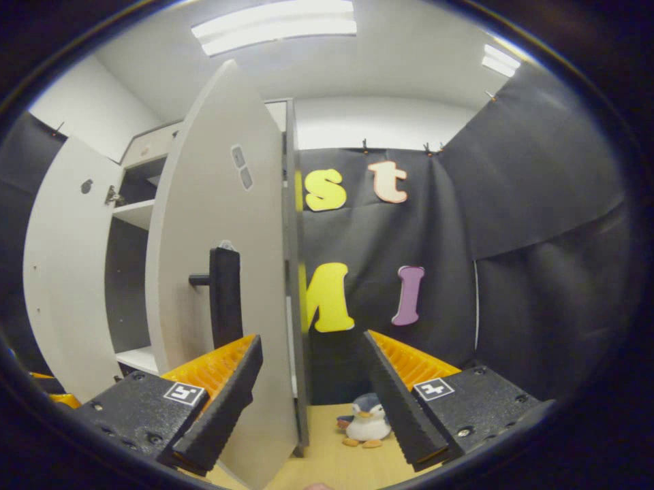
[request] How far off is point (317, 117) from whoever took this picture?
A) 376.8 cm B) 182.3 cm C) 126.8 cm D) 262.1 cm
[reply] C
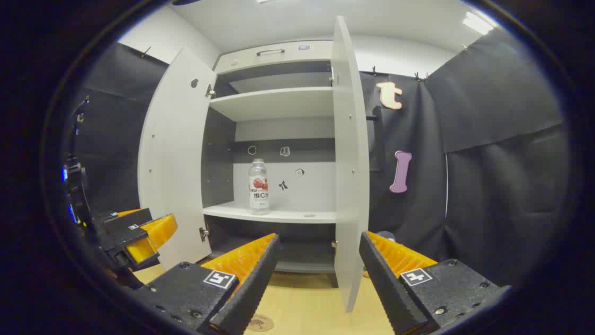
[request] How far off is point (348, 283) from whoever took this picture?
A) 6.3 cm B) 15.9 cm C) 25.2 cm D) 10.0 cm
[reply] C
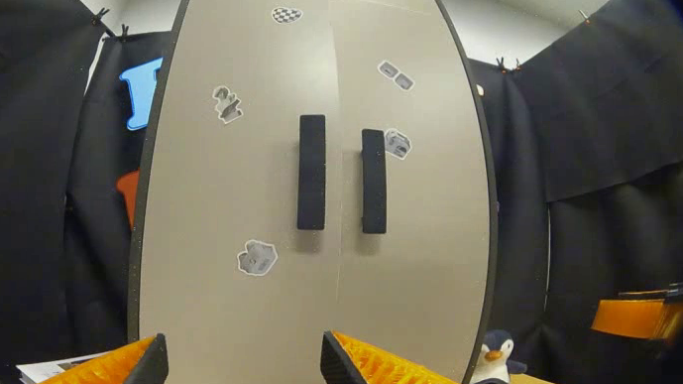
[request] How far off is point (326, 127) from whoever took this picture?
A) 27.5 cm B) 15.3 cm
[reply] A
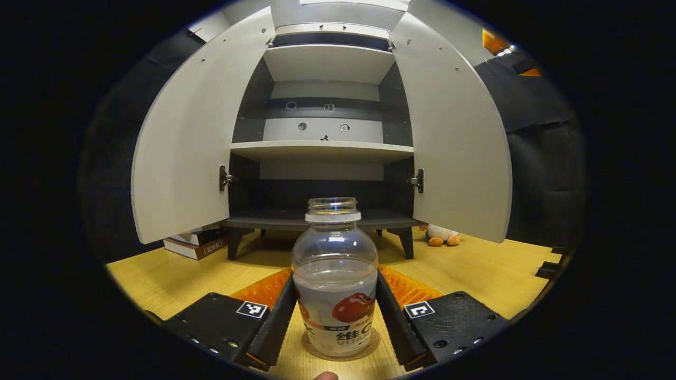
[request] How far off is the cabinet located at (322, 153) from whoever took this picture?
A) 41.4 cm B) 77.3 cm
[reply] A
